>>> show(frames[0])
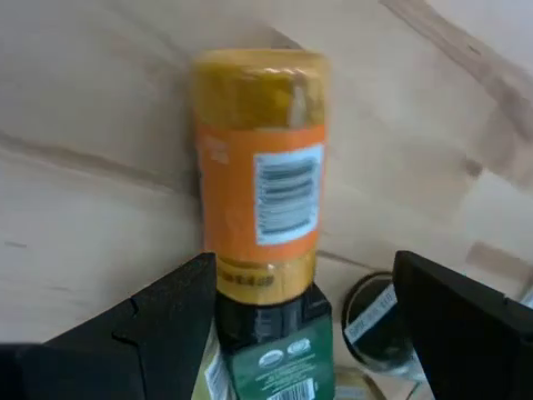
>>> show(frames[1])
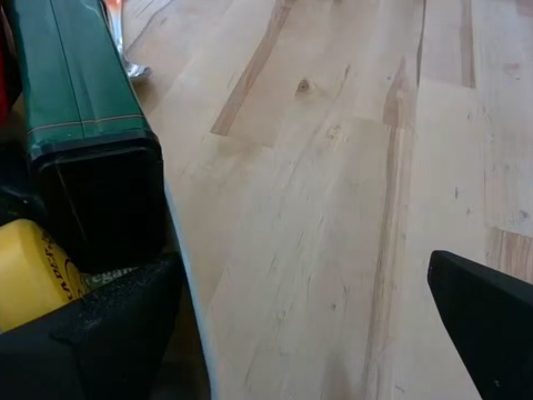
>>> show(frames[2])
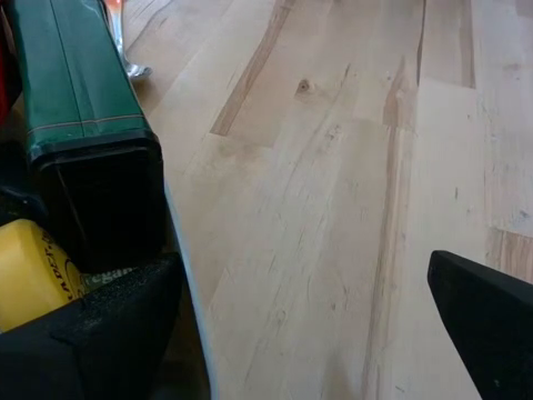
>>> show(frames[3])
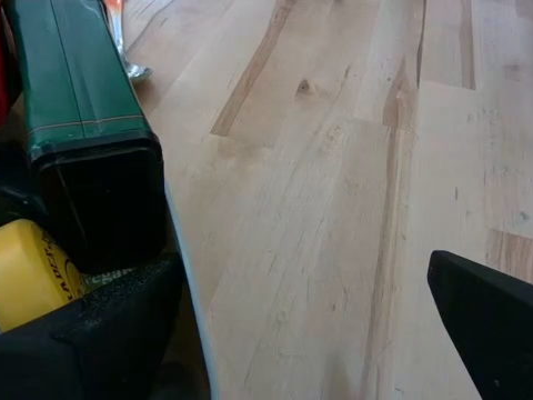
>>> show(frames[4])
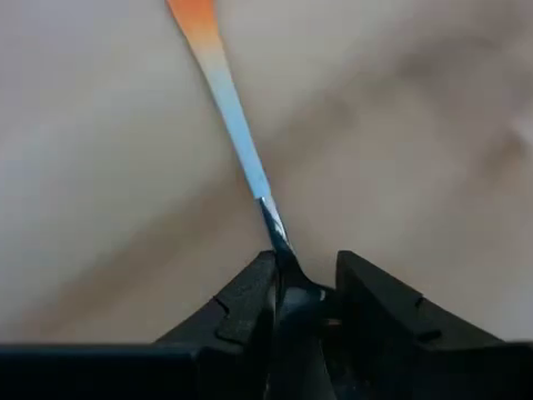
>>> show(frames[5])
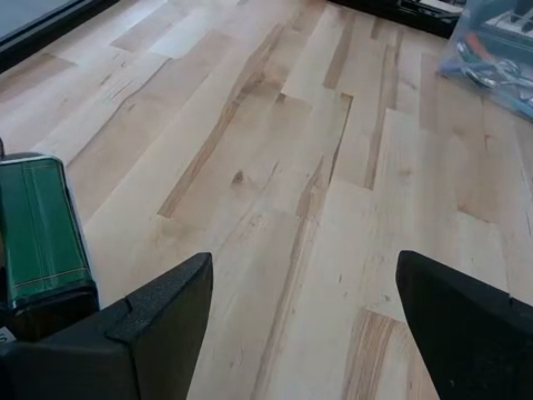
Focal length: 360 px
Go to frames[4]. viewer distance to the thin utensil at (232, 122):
0.106m
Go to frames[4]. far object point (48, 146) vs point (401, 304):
Point (48, 146)
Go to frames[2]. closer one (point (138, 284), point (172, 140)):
Point (138, 284)
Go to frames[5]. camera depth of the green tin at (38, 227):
0.153m
